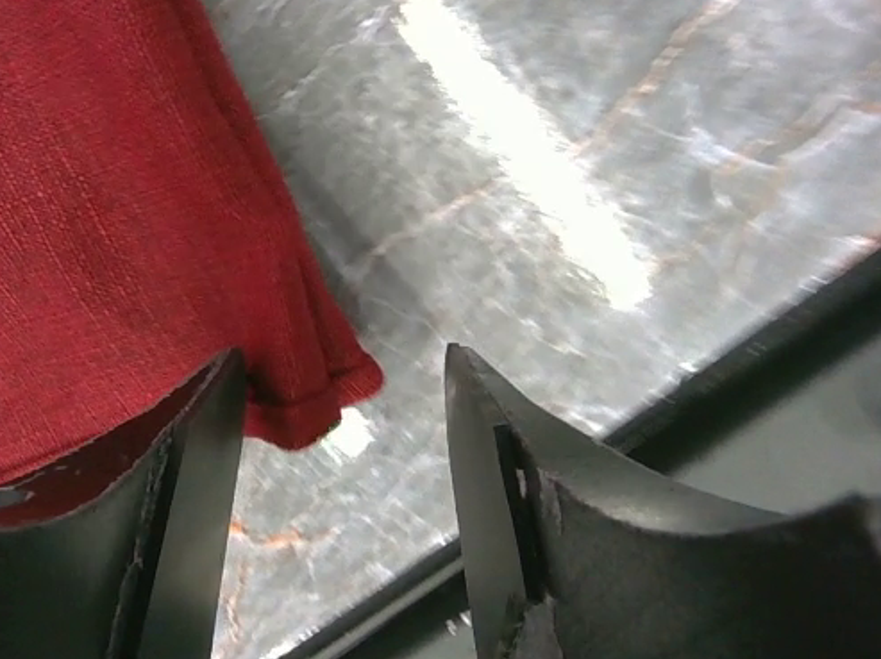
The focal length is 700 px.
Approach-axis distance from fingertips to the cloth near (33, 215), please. 0.9 inches
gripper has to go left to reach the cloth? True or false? True
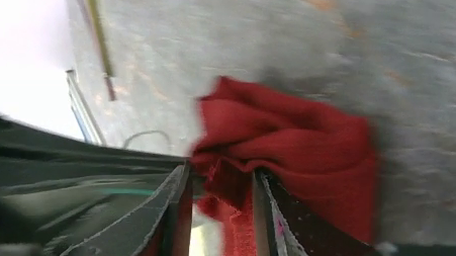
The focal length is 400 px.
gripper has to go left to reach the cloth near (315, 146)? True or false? False
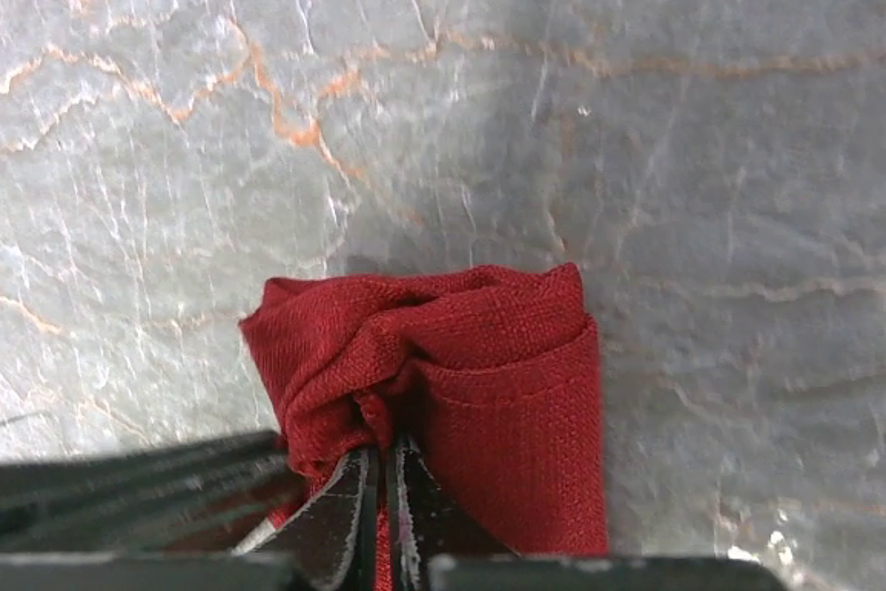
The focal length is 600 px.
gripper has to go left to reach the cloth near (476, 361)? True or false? False
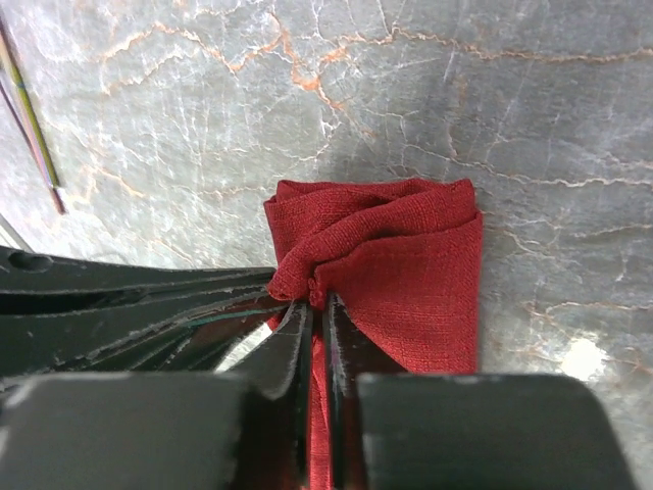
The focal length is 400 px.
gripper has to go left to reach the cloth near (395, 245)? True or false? False
